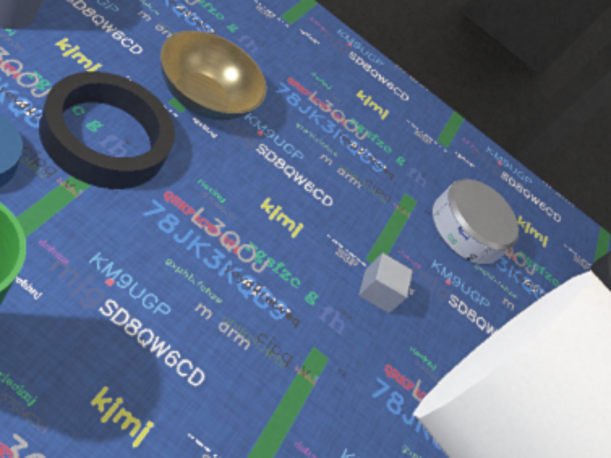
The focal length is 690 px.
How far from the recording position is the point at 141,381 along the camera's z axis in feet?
1.488

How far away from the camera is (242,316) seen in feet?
1.701

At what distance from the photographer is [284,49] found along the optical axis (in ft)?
2.409

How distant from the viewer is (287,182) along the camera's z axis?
2.041 feet

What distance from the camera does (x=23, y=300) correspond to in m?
0.446

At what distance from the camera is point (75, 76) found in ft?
1.771

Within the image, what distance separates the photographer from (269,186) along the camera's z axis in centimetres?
60.8

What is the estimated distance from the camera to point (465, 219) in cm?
65.6
